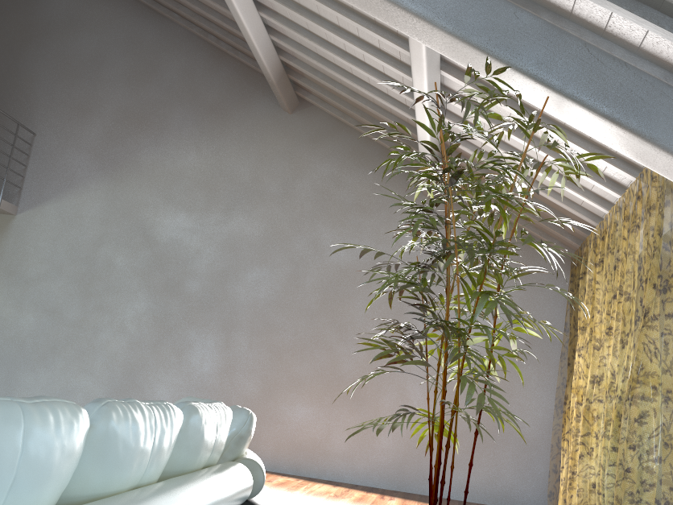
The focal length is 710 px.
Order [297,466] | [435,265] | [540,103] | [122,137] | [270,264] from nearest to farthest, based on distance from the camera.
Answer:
[435,265]
[540,103]
[297,466]
[270,264]
[122,137]

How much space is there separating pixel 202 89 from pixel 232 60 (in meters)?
0.51

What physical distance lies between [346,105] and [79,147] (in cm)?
347

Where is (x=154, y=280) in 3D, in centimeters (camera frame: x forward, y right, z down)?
(835, -211, 33)

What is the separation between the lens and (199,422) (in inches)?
69.3

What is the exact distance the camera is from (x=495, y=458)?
7.37 m

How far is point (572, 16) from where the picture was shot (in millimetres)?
3880

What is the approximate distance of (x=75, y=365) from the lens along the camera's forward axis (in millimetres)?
8264

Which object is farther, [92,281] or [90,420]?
[92,281]

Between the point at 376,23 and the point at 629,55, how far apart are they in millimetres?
2215

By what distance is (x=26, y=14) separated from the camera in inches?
370

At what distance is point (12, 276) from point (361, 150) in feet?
14.5

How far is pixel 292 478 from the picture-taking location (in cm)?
736

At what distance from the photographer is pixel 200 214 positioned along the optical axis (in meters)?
8.45

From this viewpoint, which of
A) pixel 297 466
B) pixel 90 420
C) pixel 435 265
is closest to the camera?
pixel 90 420

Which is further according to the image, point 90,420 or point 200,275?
point 200,275

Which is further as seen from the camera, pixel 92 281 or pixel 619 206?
pixel 619 206

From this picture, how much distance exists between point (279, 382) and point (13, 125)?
472cm

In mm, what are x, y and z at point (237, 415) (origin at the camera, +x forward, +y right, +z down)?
(2261, -314, 514)

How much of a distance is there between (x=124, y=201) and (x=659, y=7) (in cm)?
666

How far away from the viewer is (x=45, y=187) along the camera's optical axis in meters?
8.82

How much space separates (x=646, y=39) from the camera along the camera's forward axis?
366cm

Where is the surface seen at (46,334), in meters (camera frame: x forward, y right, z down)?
(8.39, -3.37, 0.95)
